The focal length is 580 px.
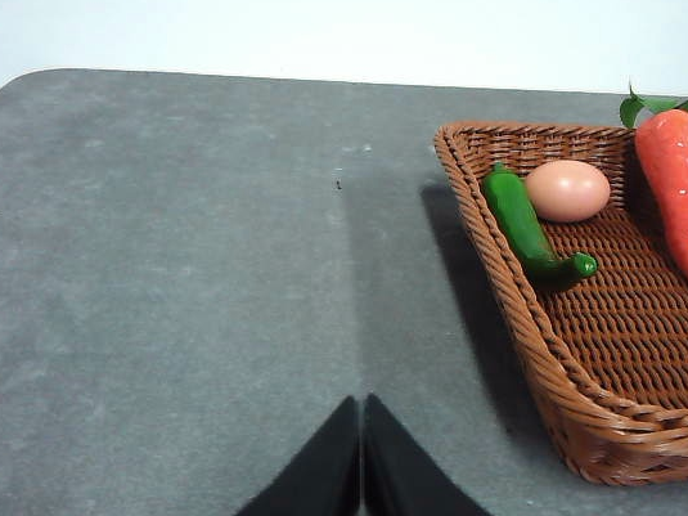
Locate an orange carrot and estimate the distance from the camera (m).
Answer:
(680, 193), 0.376 m

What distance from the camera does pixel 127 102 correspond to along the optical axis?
631mm

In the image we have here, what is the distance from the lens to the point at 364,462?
110 mm

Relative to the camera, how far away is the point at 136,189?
465 mm

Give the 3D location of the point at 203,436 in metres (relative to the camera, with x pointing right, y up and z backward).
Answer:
(-0.064, -0.081, -0.267)

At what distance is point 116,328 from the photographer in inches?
12.84

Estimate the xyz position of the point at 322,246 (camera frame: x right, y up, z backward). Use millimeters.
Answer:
(-15, 8, -408)

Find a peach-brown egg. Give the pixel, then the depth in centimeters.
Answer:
[567, 189], 39.8 centimeters

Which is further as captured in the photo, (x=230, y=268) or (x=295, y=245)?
(x=295, y=245)

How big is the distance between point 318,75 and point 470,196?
1.460 feet

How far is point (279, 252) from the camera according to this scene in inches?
15.71

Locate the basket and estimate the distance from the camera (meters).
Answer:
(545,349), 0.227 meters

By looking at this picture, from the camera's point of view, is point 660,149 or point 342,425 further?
point 660,149

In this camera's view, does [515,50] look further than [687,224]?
Yes

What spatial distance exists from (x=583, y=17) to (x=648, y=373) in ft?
1.813

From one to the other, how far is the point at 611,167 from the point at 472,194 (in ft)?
0.561

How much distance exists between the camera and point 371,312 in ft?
1.143

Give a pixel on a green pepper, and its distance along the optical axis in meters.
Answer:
(526, 225), 0.361 meters

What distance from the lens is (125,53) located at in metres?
0.701

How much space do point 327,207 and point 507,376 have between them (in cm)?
20.7

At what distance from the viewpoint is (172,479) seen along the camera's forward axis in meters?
0.248
